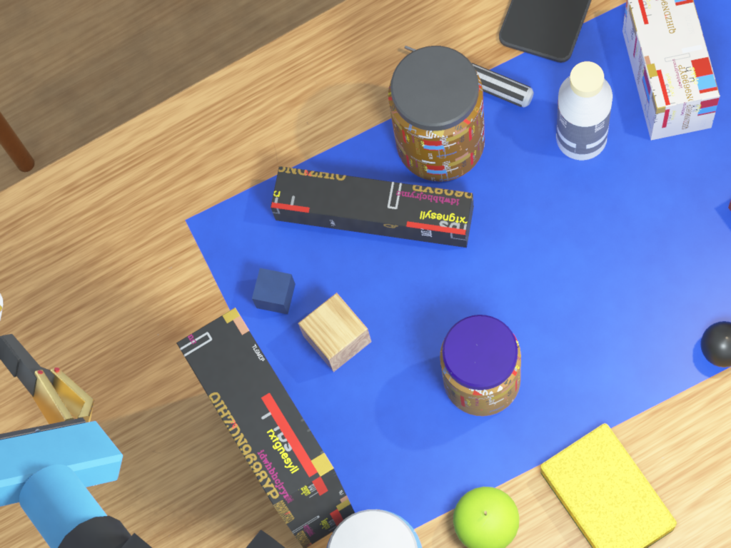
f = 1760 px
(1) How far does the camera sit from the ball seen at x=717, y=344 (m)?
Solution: 1.61m
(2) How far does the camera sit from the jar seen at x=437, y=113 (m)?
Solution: 1.59m
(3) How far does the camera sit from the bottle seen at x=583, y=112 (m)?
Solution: 1.62m
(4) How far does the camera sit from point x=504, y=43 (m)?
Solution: 1.75m
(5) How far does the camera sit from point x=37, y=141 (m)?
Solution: 2.75m
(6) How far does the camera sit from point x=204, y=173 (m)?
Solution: 1.75m
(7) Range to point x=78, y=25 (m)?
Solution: 2.81m
